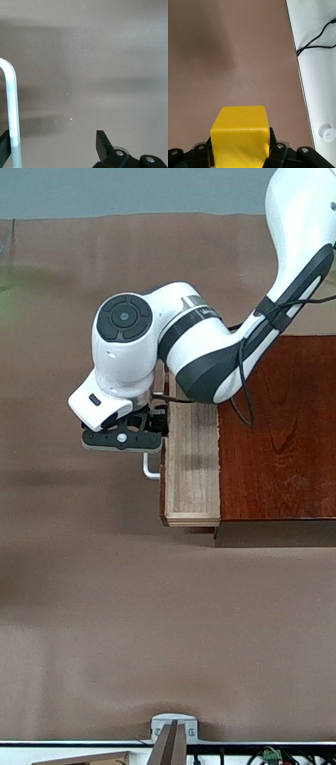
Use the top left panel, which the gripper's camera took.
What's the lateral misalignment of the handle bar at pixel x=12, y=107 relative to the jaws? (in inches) 1.5 in to the left or so.
